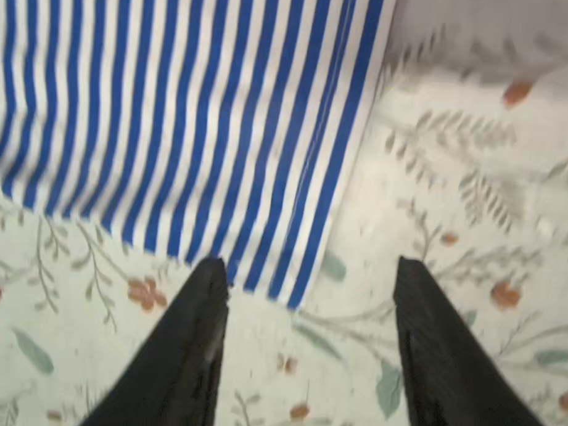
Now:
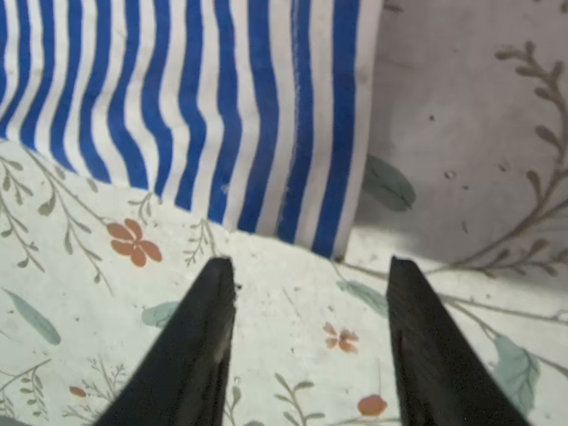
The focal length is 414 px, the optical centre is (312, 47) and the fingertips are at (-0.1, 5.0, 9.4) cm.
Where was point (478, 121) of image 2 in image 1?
[384, 235]
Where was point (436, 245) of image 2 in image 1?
[354, 303]
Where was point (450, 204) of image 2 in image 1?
[365, 279]
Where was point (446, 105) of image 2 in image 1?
[369, 225]
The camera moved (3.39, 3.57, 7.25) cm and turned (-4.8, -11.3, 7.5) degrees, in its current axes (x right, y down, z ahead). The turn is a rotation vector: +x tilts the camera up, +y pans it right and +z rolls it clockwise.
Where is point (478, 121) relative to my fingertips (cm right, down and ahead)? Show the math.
Match in image 1: (384, 235)
Lens distortion: small, but non-square pixels can throw off triangulation
Depth ≈ 8.9 cm
Right of the camera = (x − centre x) × depth / focal length = (478 − 312) × 8.9 / 414 = 3.6 cm
Down from the camera = (y − centre y) × depth / focal length = (121 − 47) × 8.9 / 414 = 1.6 cm
From the fingertips = (right, down, depth) − fingertips = (3.6, 1.6, 8.9) − (-0.1, 5.0, 9.4) = (3.7, -3.4, -0.5) cm
Would the fingertips close on that exact spot? no
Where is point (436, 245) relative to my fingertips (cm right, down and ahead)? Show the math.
Match in image 1: (354, 303)
Lens distortion: small, but non-square pixels can throw off triangulation
Depth ≈ 10.2 cm
Right of the camera ≈ 3.1 cm
Down from the camera ≈ 4.6 cm
From the fingertips = (right, down, depth) − fingertips = (3.1, 4.6, 10.2) − (-0.1, 5.0, 9.4) = (3.2, -0.4, 0.8) cm
Would the fingertips close on that exact spot? maybe
